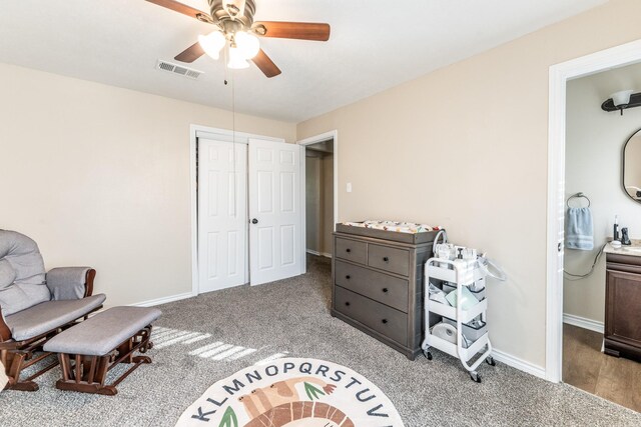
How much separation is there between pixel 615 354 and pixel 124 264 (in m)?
4.51

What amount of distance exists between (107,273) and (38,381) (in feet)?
4.08

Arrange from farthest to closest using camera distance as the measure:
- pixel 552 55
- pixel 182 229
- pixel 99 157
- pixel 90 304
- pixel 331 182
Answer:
pixel 331 182, pixel 182 229, pixel 99 157, pixel 90 304, pixel 552 55

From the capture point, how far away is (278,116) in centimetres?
392

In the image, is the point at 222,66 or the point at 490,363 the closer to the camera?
the point at 490,363

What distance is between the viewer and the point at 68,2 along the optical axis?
5.37ft

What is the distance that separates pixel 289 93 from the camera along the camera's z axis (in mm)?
3053

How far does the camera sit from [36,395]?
169 centimetres

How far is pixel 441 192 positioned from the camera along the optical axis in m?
2.46

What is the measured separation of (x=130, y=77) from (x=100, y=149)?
808mm

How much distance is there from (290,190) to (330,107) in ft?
4.34

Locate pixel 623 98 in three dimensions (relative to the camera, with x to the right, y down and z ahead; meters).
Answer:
(2.46, -0.94, 2.24)

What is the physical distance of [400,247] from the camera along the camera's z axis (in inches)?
86.4

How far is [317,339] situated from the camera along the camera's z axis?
2367 mm

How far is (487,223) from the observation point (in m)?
2.16

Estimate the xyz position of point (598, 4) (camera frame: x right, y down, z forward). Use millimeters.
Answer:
(1661, -1251, 1644)

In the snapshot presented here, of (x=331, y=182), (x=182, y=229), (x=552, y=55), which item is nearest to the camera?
(x=552, y=55)

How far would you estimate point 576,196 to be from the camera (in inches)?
102

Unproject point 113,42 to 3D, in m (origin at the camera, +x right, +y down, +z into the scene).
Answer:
(-1.55, -1.28, 2.06)

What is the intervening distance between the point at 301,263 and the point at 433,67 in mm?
3099

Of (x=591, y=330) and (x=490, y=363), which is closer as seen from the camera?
(x=490, y=363)

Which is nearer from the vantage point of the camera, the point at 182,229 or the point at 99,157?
the point at 99,157

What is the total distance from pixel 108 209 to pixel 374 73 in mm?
3035
